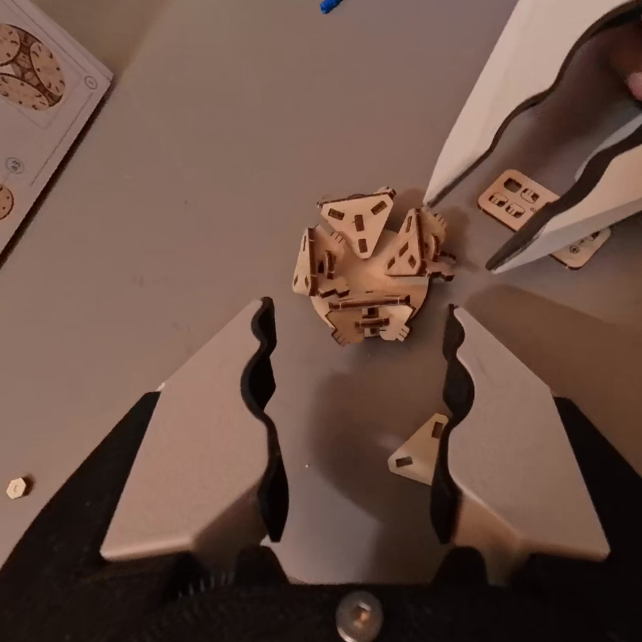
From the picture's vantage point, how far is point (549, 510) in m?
0.061

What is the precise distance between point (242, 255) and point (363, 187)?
67 mm

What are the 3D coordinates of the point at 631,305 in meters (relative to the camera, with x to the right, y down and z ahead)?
(0.125, -0.006, 0.148)

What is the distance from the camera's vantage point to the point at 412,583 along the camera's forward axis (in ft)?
0.439

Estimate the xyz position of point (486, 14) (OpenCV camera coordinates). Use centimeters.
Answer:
(9.2, -16.7, 22.0)

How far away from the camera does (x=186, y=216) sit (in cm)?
21.9

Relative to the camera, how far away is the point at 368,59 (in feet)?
0.751

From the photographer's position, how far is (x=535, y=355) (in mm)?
151

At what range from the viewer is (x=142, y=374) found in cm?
19.1

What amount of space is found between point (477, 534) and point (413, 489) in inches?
3.34

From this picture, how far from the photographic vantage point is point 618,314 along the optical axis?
0.148 m

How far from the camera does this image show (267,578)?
0.057 metres

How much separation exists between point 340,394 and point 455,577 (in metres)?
0.112

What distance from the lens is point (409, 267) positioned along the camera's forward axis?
151 millimetres

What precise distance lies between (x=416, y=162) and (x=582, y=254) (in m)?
0.088

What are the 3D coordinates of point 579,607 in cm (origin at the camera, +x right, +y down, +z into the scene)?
(3.5, 3.9, 4.8)
